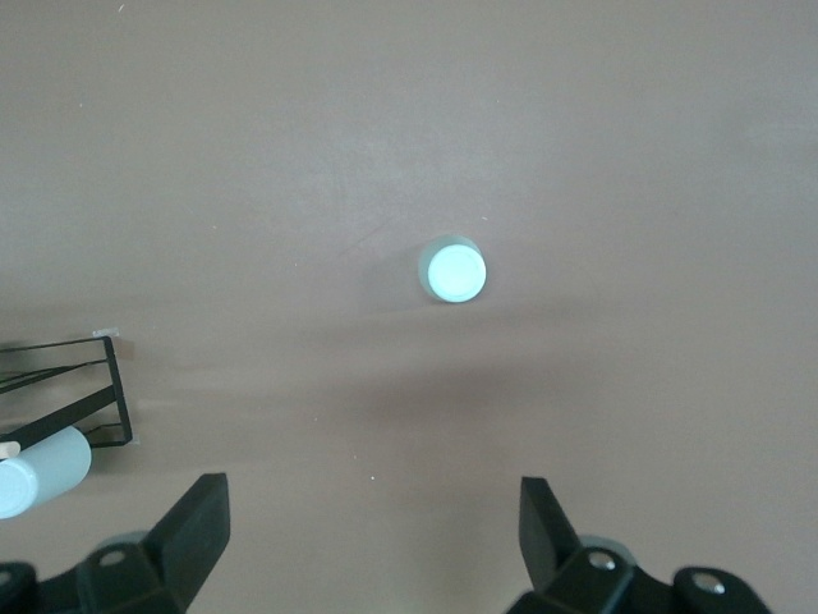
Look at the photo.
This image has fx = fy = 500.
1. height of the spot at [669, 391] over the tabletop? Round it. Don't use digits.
zero centimetres
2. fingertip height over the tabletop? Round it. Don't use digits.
forty-one centimetres
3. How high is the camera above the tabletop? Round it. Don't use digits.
fifty-six centimetres
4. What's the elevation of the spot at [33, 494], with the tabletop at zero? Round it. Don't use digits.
fourteen centimetres
